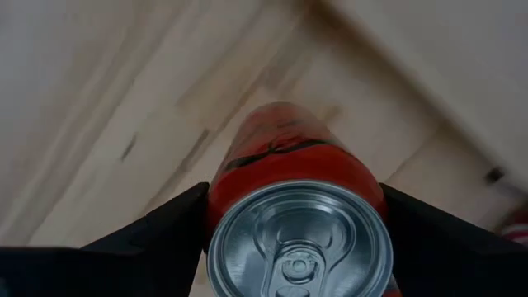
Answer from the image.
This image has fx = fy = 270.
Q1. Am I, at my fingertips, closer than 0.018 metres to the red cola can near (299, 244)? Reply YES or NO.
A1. NO

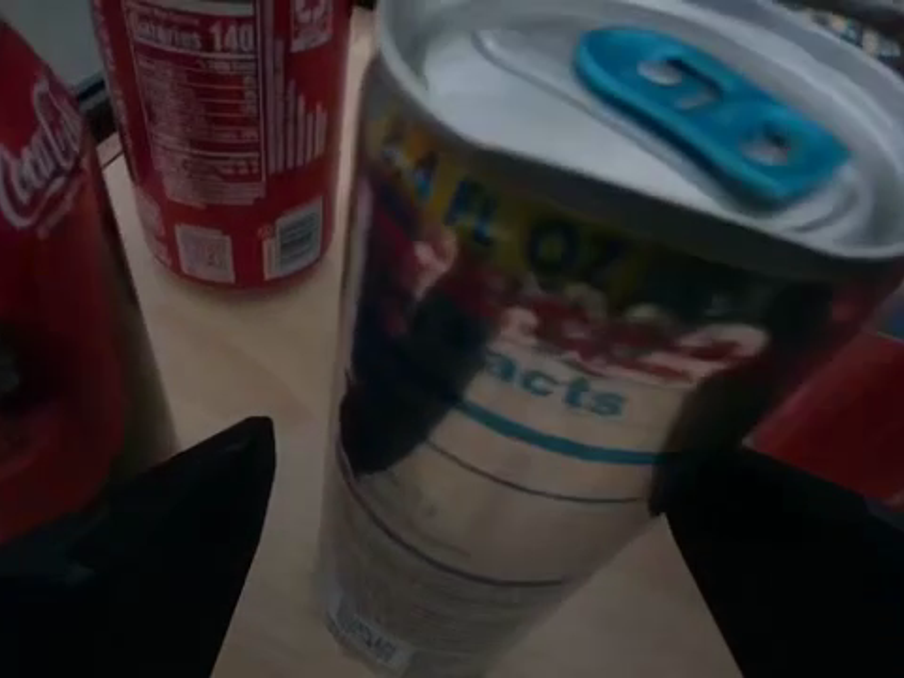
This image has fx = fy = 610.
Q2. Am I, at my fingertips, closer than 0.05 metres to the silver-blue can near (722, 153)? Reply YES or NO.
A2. NO

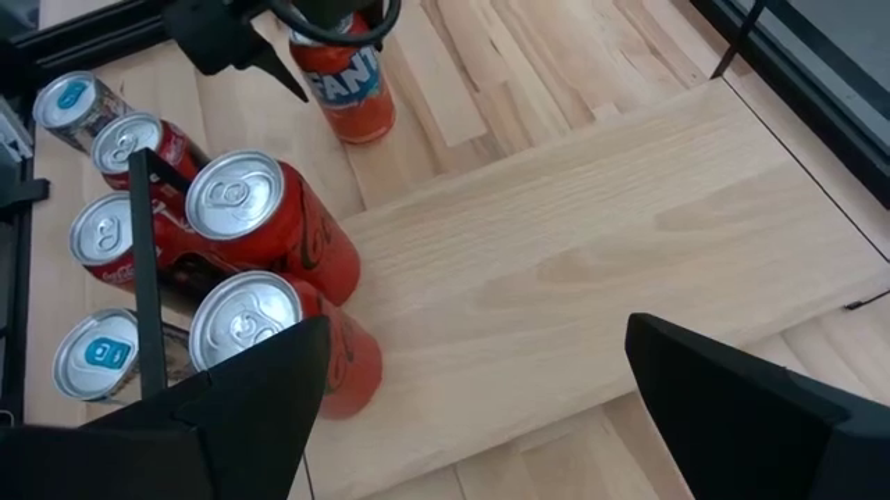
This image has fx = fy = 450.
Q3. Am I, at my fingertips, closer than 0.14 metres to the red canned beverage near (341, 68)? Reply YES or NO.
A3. NO

